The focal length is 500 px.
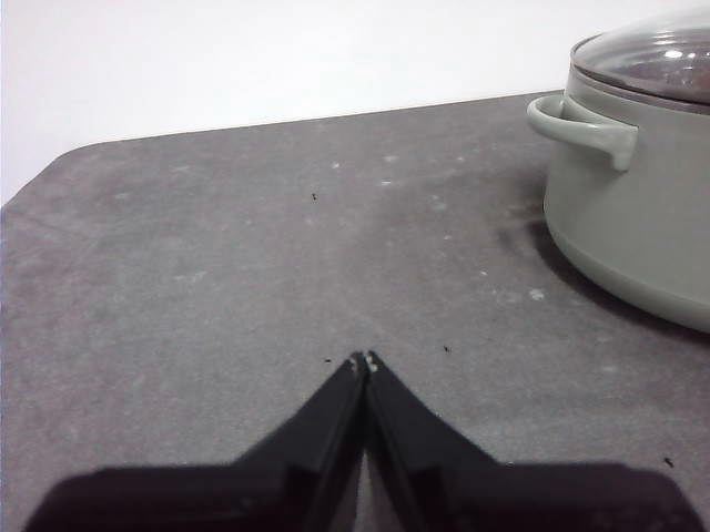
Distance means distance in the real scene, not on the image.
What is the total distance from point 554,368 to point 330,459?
24.0cm

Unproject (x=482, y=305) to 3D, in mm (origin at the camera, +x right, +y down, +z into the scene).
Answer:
(81, 27, 344)

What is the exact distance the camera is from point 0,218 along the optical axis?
534 millimetres

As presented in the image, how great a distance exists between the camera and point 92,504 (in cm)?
5.2

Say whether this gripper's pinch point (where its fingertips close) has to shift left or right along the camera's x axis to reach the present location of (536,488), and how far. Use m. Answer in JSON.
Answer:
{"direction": "right", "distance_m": 0.018}

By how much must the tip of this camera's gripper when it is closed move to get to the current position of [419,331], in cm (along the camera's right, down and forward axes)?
(3.7, 1.6, 19.4)

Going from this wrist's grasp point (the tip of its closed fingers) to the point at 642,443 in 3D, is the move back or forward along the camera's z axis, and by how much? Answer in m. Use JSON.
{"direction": "forward", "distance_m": 0.111}

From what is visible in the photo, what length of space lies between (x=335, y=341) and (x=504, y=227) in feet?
0.635

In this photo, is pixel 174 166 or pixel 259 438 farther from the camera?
pixel 174 166

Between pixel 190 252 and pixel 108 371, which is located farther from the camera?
pixel 190 252

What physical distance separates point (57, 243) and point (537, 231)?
43.4cm

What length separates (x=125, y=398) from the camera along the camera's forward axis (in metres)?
0.297

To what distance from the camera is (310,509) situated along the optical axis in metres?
0.068

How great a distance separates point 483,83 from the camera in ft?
2.544

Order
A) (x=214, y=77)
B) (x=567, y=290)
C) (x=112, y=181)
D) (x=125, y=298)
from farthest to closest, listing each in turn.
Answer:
(x=214, y=77), (x=112, y=181), (x=125, y=298), (x=567, y=290)

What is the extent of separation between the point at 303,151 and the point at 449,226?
273 millimetres

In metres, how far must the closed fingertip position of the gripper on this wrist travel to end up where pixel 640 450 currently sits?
0.181

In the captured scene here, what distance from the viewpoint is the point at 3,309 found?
0.386 m

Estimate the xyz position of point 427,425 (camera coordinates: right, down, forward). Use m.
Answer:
(0.012, 0.029, 0.091)

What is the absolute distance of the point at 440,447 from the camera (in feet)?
0.273

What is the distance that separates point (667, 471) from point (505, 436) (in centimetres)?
7.2

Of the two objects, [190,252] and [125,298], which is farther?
[190,252]

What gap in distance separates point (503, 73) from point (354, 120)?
0.243 meters

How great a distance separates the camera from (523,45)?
29.61 inches

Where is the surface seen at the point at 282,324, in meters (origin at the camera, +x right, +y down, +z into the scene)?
(-0.055, 0.040, 0.344)

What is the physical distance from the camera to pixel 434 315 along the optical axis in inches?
13.38

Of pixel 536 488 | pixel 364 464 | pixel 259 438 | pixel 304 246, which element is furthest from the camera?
pixel 304 246
